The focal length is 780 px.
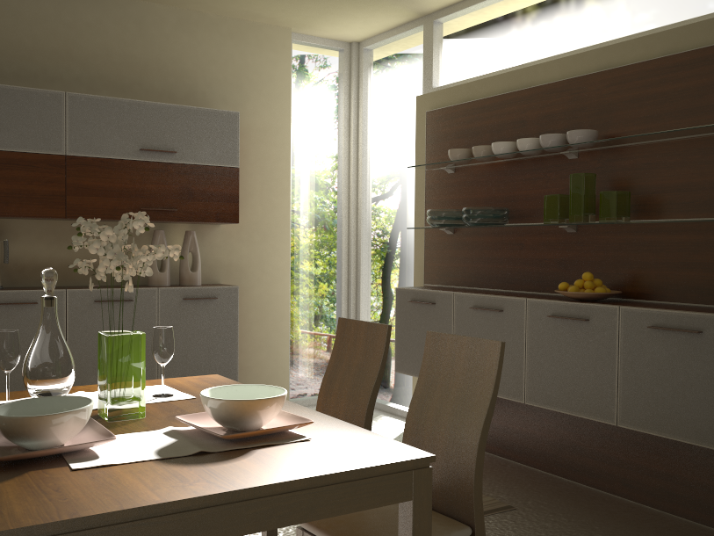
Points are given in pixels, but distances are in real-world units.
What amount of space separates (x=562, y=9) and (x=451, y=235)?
1566mm

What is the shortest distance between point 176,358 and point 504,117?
2.68 metres

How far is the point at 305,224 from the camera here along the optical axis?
6328 millimetres

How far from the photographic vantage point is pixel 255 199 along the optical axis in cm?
596

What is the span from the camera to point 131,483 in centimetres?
166

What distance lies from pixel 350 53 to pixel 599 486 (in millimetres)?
4006

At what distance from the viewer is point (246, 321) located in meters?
5.95

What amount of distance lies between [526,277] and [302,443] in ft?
9.46

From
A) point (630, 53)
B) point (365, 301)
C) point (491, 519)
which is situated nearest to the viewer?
point (491, 519)

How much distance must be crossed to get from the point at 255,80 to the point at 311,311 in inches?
73.7

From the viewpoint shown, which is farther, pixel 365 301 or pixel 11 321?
pixel 365 301

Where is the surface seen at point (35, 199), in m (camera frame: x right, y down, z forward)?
(-1.96, -0.42, 4.83)

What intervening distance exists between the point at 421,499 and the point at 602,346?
210 centimetres

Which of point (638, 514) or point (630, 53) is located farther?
point (630, 53)

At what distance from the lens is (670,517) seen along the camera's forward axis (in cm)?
373

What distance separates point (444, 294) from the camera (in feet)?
15.5

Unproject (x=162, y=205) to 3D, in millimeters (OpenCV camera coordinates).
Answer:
(-1297, -418, 5240)

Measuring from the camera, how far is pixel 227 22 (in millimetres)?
5813

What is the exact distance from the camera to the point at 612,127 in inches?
160

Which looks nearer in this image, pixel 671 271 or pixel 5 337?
pixel 5 337

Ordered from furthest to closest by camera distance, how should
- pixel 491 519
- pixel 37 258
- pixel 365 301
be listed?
pixel 365 301 > pixel 37 258 > pixel 491 519

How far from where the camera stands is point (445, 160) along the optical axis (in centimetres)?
527

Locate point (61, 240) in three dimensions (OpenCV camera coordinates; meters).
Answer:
(-1.96, -0.18, 5.24)
